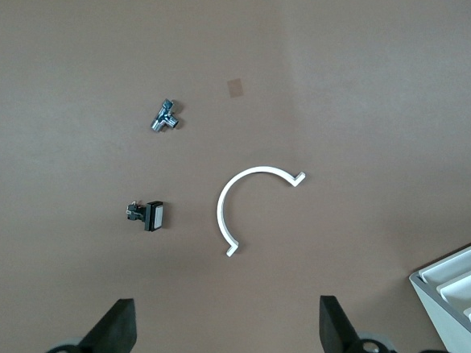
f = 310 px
The three-part move needed to put the fingertips on the white curved clip is 31 mm to the right, 56 mm up and 386 mm forward.
